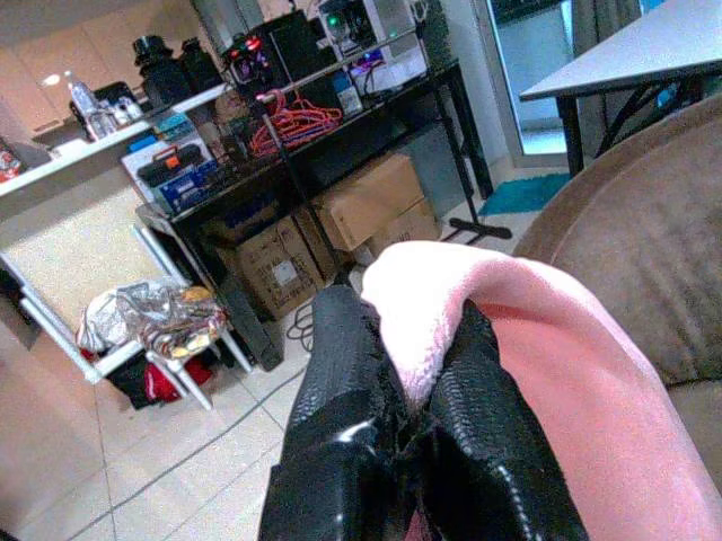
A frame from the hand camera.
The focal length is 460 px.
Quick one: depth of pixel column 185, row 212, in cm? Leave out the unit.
141.7
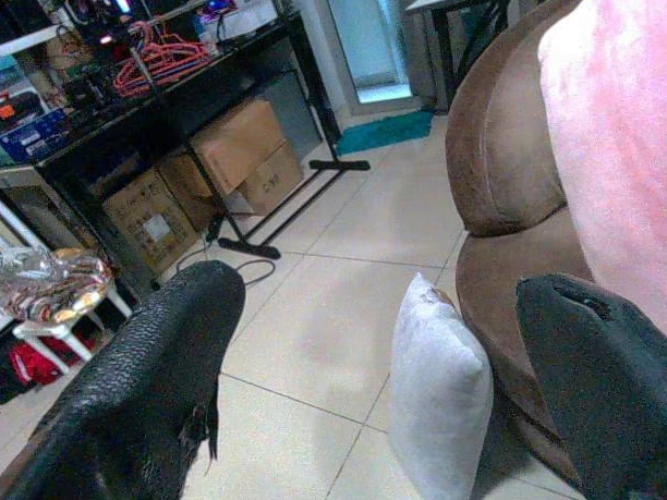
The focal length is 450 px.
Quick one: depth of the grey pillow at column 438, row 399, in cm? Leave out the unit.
69.3
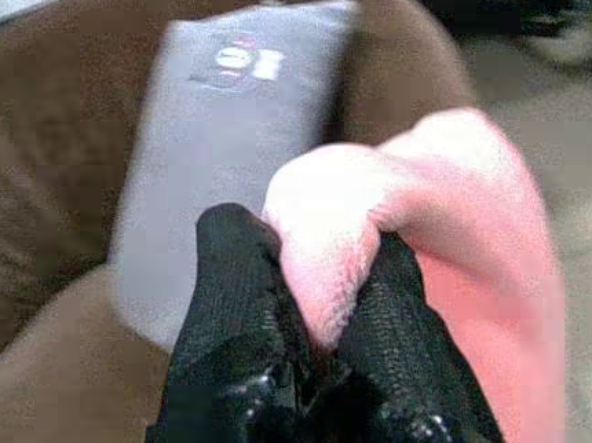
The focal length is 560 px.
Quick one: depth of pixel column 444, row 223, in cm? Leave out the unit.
9.6
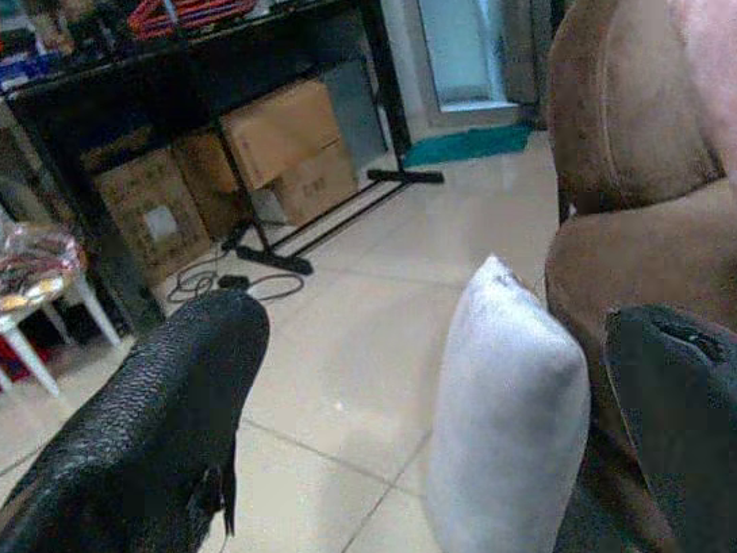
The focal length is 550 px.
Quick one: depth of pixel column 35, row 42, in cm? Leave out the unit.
158.1
